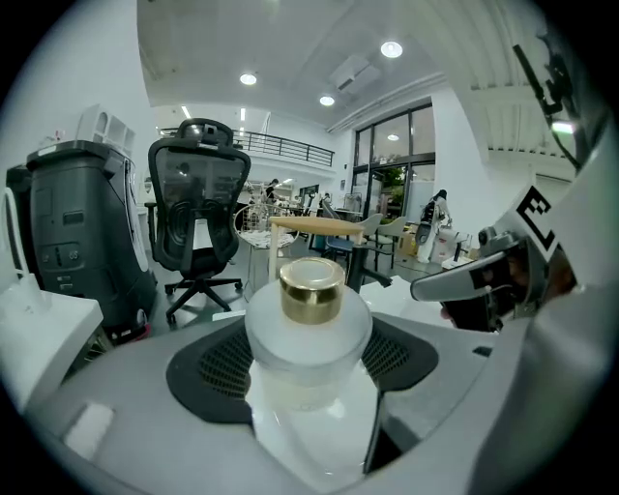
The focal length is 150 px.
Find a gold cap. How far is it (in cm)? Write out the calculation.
Pixel: (312, 282)
Endpoints: (281, 291), (342, 291)
Apparent size = 342 - 281 = 61 px
True size ≈ 2.4 cm
Depth = focal length × true size / apparent size = 150 × 2.4 / 61 = 5.9 cm
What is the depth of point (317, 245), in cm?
257.6
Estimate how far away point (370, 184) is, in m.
5.221
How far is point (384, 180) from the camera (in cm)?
498.7
